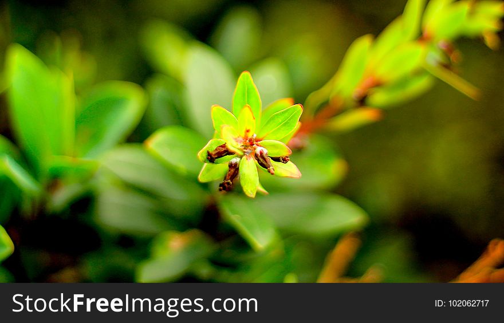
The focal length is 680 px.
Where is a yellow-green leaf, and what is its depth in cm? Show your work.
Pixel: (247, 96)
Edge pixels: (241, 73), (258, 123)
Size in the image = √((258 - 241)² + (123 - 73)²) = 53 px
Real size ≈ 1.9 cm
Depth = focal length · real size / size in the image = 680 · 1.9 / 53 = 24.4 cm
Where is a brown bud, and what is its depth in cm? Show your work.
Pixel: (230, 175)
Edge pixels: (224, 190), (237, 157)
Size in the image = √((237 - 224)² + (190 - 157)²) = 35 px
Real size ≈ 1.2 cm
Depth = focal length · real size / size in the image = 680 · 1.2 / 35 = 23.3 cm
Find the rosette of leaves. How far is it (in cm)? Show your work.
Pixel: (249, 140)
Edge pixels: (221, 189), (280, 99)
Size in the image = √((280 - 221)² + (189 - 99)²) = 108 px
Real size ≈ 3.8 cm
Depth = focal length · real size / size in the image = 680 · 3.8 / 108 = 23.9 cm
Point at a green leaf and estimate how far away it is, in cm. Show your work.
Pixel: (39, 107)
Edge pixels: (20, 45), (44, 174)
Size in the image = √((44 - 20)² + (174 - 45)²) = 131 px
Real size ≈ 5.6 cm
Depth = focal length · real size / size in the image = 680 · 5.6 / 131 = 29.1 cm
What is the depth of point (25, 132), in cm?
29.2
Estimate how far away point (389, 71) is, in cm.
30.1
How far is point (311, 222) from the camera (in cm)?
33.3
